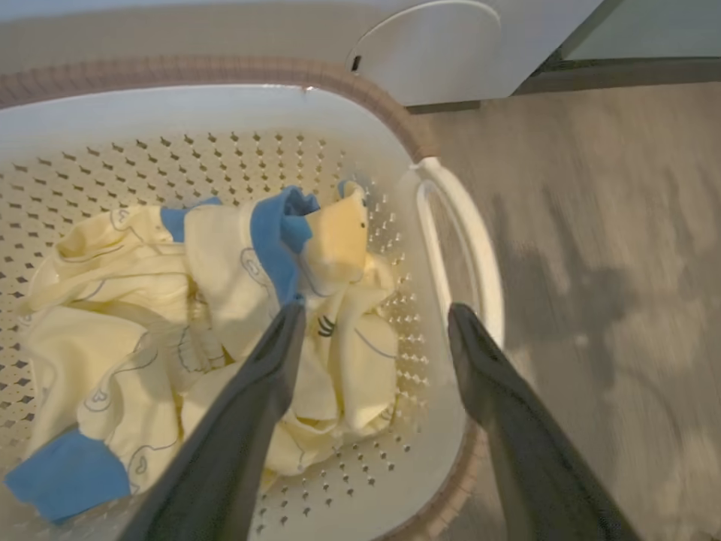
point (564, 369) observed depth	364 millimetres
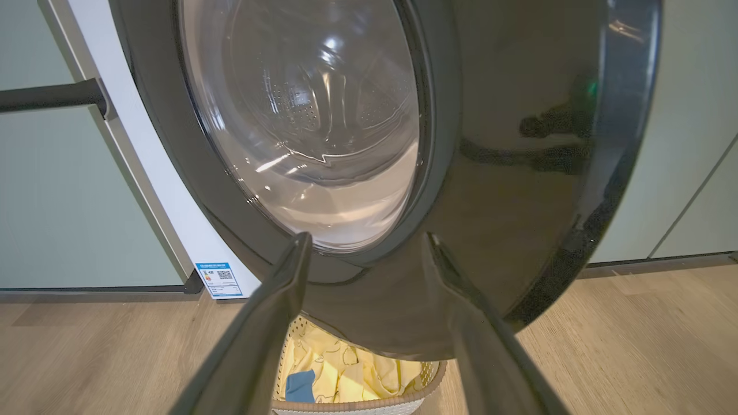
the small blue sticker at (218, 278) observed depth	597 millimetres
